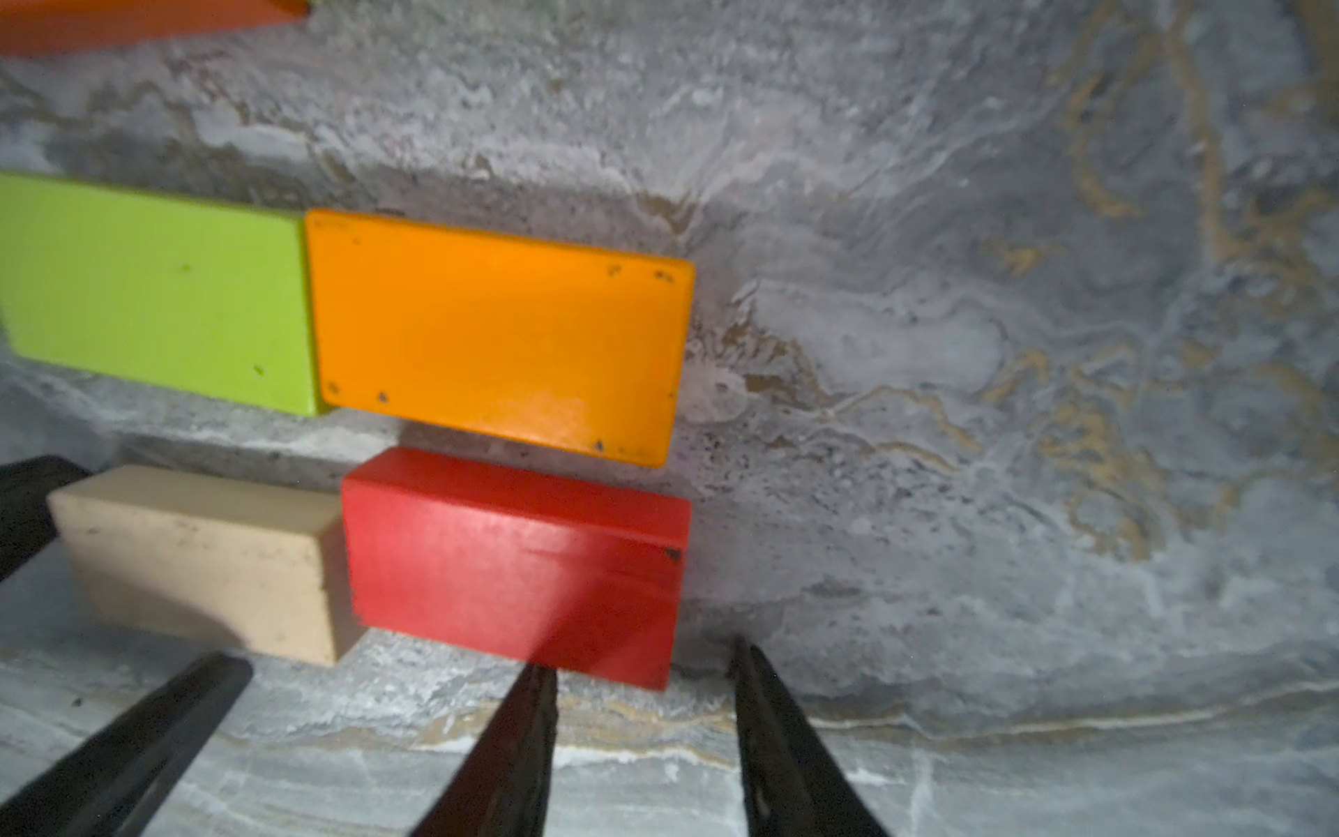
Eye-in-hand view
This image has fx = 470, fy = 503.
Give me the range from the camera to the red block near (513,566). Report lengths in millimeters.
81 mm
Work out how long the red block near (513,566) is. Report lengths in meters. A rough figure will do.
0.06 m
